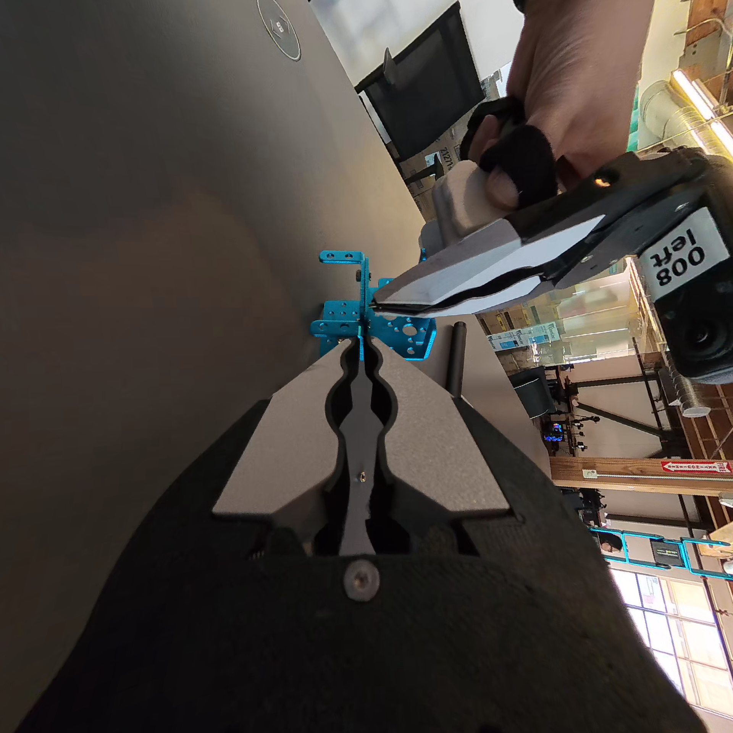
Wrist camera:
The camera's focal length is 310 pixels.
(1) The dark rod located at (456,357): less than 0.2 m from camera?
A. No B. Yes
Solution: A
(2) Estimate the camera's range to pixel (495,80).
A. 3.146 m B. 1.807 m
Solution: B
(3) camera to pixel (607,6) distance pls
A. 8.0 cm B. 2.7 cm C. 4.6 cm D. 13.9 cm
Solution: D
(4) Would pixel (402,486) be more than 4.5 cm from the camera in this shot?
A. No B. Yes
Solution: B
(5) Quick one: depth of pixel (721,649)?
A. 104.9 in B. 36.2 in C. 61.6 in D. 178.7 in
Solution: D
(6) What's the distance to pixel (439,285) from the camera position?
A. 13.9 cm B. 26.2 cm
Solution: A
